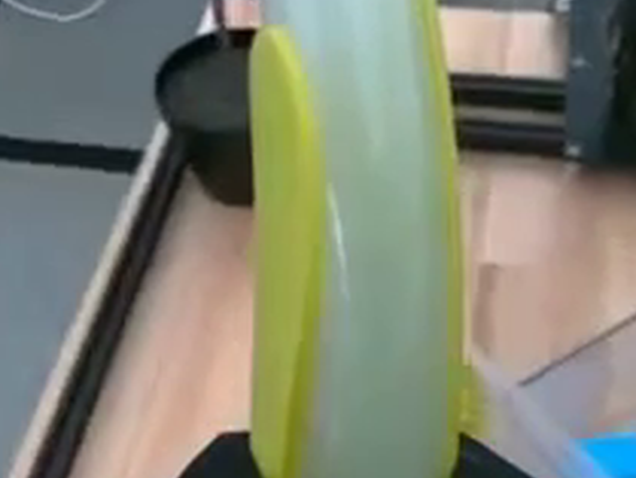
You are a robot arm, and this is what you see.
the spot at (62, 41) vs the spot at (126, 415) closest	the spot at (126, 415)
estimated depth of the spot at (98, 476)	0.640 m
distance to the spot at (92, 211) minus distance to the spot at (174, 223)	1.218 m
the spot at (120, 400) depth estimate	0.678 m
distance from camera to the spot at (625, 269)	0.732 m
range the spot at (126, 415) to the spot at (98, 476)	0.049 m
direct distance the spot at (625, 269)–the spot at (174, 223)	0.344 m
